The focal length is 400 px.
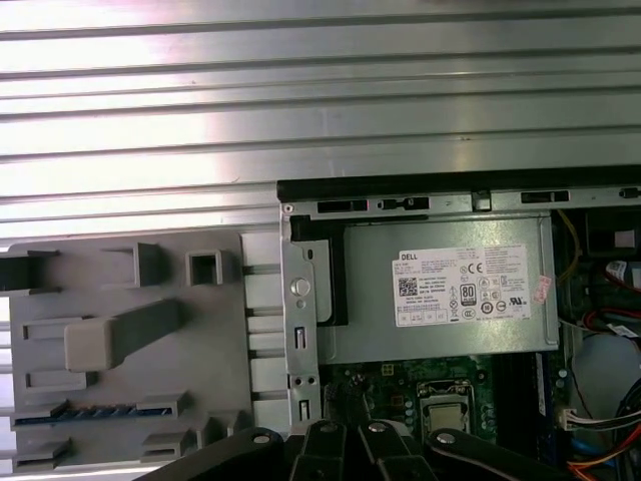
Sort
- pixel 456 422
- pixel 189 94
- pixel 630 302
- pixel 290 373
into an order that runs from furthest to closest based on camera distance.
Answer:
pixel 189 94
pixel 456 422
pixel 630 302
pixel 290 373

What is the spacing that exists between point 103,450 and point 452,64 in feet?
1.627

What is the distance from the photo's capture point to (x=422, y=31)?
389 millimetres

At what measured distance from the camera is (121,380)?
366 millimetres

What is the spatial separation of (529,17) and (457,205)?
0.997 ft

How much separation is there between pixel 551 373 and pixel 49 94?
54.0 centimetres

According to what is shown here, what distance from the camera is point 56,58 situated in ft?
1.250

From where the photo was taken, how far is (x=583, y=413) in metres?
0.366

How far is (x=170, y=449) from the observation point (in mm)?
349

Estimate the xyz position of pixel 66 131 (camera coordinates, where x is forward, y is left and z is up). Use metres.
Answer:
(0.379, 0.244, 0.110)

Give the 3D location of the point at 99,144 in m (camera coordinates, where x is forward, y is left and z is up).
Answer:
(0.379, 0.211, 0.097)

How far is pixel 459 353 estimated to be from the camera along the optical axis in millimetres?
222

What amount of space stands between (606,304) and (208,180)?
1.197ft

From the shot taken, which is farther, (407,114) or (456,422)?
(407,114)

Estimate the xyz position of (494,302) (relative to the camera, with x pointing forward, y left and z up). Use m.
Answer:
(0.223, -0.099, -0.032)

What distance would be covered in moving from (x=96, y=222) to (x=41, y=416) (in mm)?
176

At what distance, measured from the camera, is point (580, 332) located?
0.368 meters

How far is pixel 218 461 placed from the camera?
0.302 ft

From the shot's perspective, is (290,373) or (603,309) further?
(603,309)

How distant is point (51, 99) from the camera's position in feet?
1.248

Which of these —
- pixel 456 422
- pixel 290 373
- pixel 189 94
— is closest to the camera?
pixel 290 373

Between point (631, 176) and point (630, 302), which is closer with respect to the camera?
point (631, 176)

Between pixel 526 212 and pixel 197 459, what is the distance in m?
0.208
